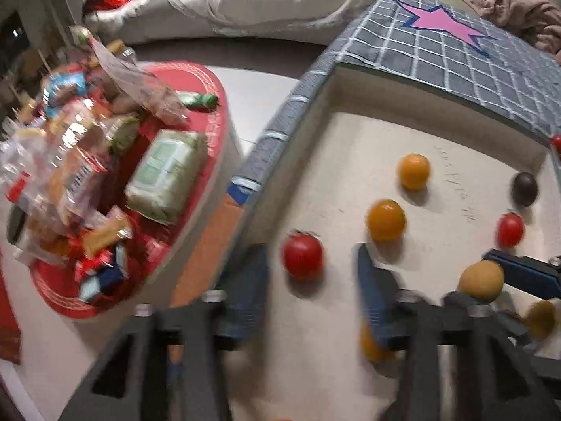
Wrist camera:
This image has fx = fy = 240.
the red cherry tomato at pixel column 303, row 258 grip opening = 1.9 cm
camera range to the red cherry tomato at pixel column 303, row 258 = 11.1 cm
